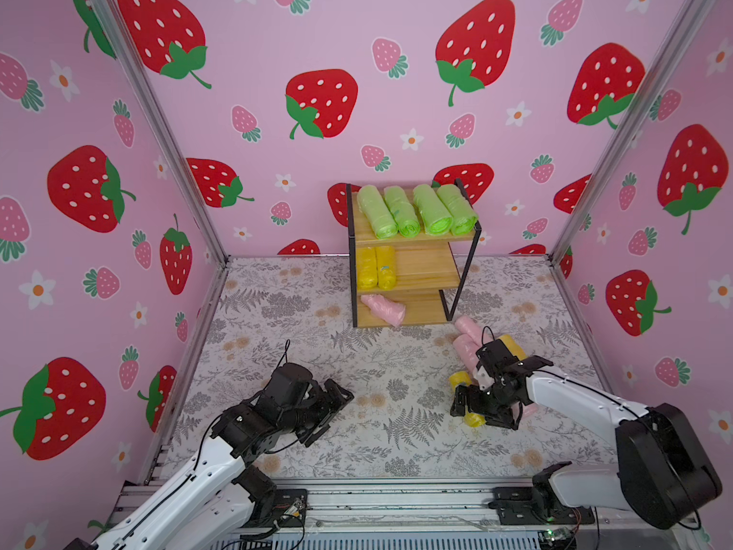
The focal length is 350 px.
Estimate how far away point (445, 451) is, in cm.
82.9
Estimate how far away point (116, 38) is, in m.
0.74
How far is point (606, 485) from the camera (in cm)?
52.0
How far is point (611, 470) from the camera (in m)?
0.53
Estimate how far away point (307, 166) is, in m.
1.00
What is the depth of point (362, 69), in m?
0.83
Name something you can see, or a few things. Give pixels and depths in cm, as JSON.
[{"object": "green roll", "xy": [438, 221], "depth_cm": 78.3}, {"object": "green roll", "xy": [462, 217], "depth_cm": 77.2}]
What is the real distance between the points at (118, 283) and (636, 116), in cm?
128.2
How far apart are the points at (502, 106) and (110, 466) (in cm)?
123.8
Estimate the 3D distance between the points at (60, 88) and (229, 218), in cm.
52.1
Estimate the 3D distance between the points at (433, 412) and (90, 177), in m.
0.91
